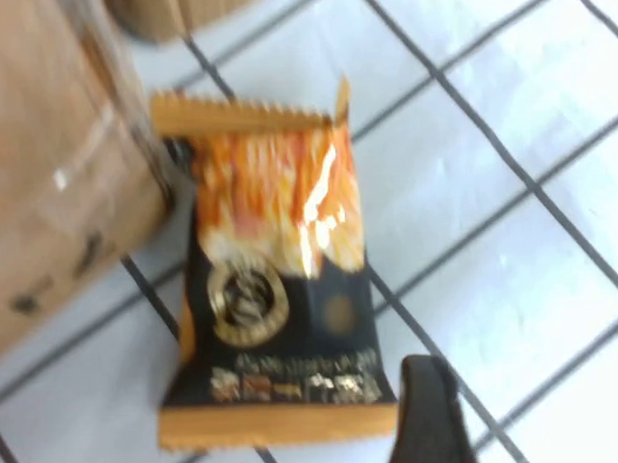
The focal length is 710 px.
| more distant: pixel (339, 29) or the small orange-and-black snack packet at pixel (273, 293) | Pixel (339, 29) |
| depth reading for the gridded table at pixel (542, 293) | 19.0 centimetres |
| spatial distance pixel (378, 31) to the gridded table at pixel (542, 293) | 8.8 centimetres |
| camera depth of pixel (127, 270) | 19.1 centimetres |
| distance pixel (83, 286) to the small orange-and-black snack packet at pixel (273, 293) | 5.2 centimetres |
